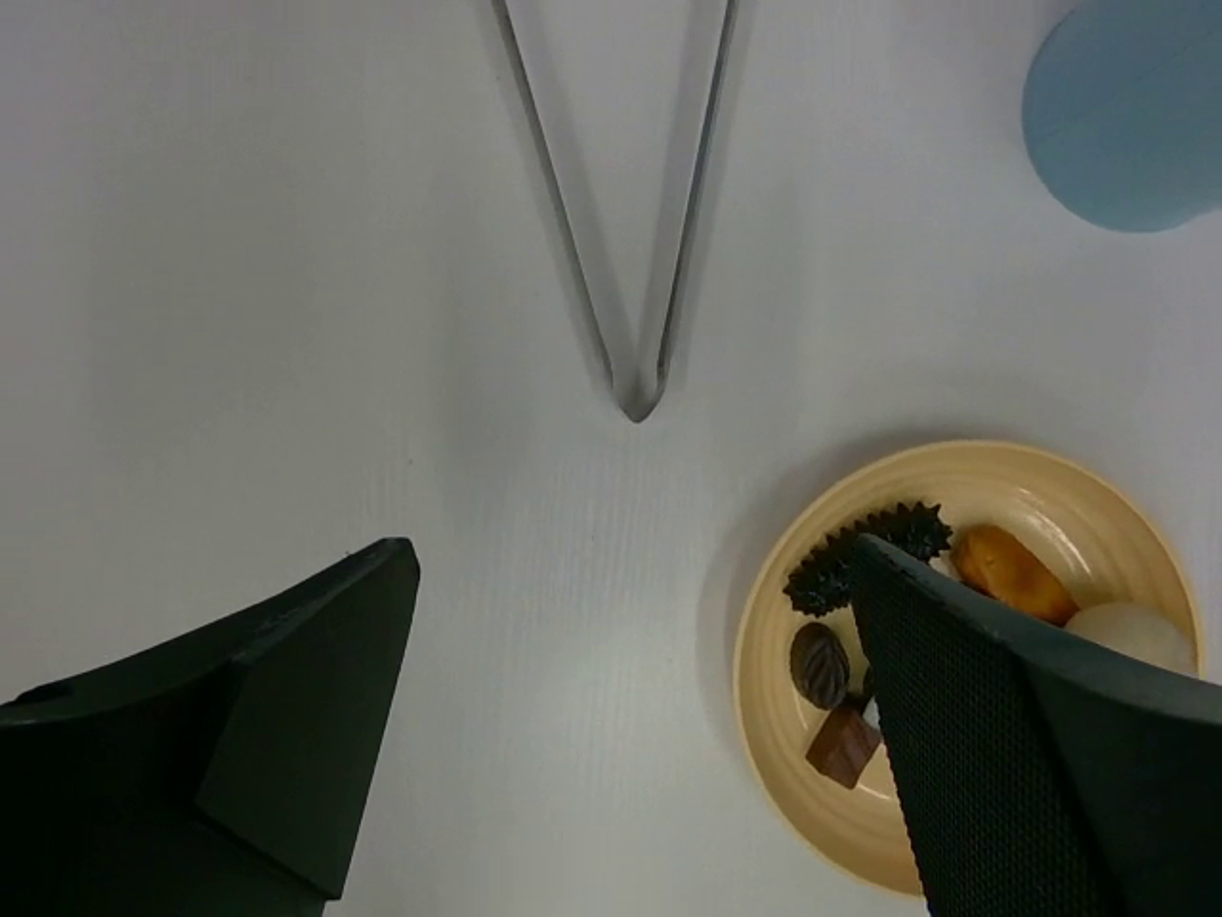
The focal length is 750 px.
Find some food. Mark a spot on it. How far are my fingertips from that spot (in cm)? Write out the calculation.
Where the fingertips would meet: at (625, 556), depth ≈ 14.9 cm
Food: at (990, 558), depth ≈ 31.3 cm
Ahead = object depth - fingertip depth = 31.3 - 14.9 = 16.4 cm
Right of the fingertips ≈ 15.5 cm
Down from the fingertips ≈ 2.3 cm
Distance = √(ahead² + right² + down²) = √(16.4² + 15.5² + 2.3²) = 22.7 cm
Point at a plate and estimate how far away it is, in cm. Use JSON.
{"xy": [1062, 511], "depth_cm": 32.2}
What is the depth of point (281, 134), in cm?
32.2
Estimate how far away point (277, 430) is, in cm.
32.9
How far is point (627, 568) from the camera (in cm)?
33.2
